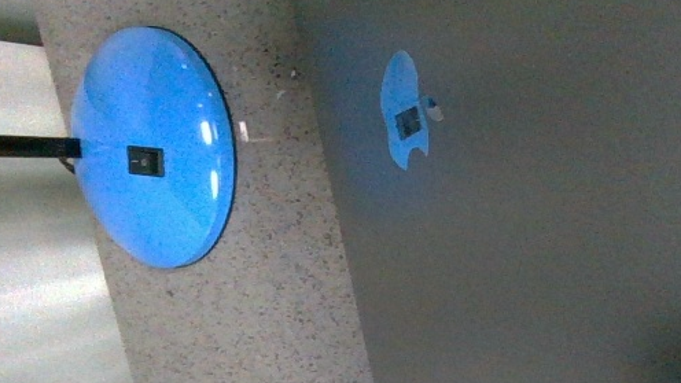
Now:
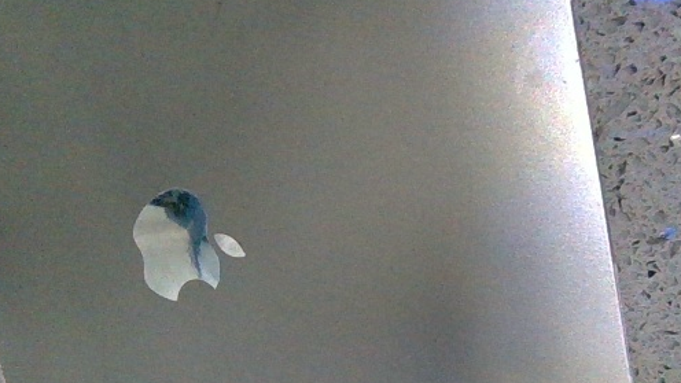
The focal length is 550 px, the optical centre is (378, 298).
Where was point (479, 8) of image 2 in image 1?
out of view
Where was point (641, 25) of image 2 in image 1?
out of view
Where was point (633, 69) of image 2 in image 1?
out of view
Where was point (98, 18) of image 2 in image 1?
out of view
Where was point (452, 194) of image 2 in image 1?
out of view
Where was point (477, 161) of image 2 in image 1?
out of view
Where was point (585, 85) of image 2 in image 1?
out of view
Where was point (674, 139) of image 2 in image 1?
out of view
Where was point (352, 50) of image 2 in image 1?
out of view
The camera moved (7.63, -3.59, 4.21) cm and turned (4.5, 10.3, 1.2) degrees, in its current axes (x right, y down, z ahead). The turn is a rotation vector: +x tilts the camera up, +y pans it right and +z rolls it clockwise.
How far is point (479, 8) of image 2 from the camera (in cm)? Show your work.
Match in image 1: out of view, so can't triangulate
Depth ≈ 10.8 cm
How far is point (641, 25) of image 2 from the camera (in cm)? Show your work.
Match in image 1: out of view, so can't triangulate
Depth ≈ 10.9 cm
